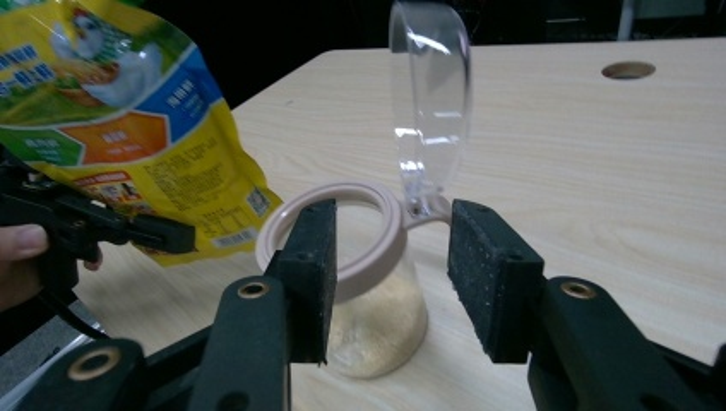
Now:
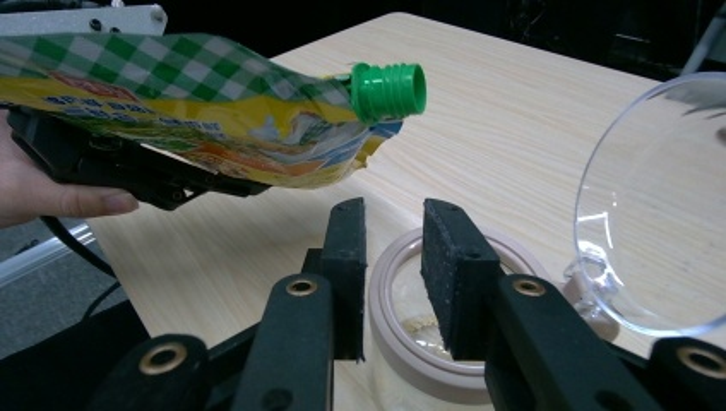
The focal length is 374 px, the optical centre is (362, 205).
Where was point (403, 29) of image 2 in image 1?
[332, 64]
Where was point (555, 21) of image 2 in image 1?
[494, 24]
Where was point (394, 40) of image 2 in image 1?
[325, 74]
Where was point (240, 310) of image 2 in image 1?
[202, 319]
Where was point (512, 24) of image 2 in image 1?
hidden
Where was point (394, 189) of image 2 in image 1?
hidden
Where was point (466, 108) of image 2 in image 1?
[388, 111]
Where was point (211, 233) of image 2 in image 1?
[175, 267]
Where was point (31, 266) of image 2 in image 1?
hidden
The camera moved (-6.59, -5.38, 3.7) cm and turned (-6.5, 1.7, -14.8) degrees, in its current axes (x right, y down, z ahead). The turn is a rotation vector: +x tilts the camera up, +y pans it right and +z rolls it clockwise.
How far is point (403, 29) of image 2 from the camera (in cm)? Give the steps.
Same point in image 1: (332, 64)
Lens distortion: small
Corrected for the turn = (332, 64) rotated by (6.5, -1.7, 14.8) degrees = (364, 9)
Disparity in x = 364 - 403 = -39 px
Pixels from centre = 364 - 362 = 2 px
Depth = (focal length × move right - pixels from centre × move ahead) / disparity = (374 × (-6.59) - 2 × 3.7) / (-39) = (-2464.66 - 7.4) / (-39) = -2472.06 / (-39) = 63.4 cm
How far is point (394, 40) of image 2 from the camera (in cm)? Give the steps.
Same point in image 1: (325, 74)
Lens distortion: small
Corrected for the turn = (325, 74) rotated by (6.5, -1.7, 14.8) degrees = (354, 17)
Disparity in x = 354 - 394 = -40 px
Pixels from centre = 354 - 362 = -8 px
Depth = (focal length × move right - pixels from centre × move ahead) / disparity = (374 × (-6.59) - (-8) × 3.7) / (-40) = (-2464.66 - (-29.6)) / (-40) = -2435.06 / (-40) = 60.9 cm
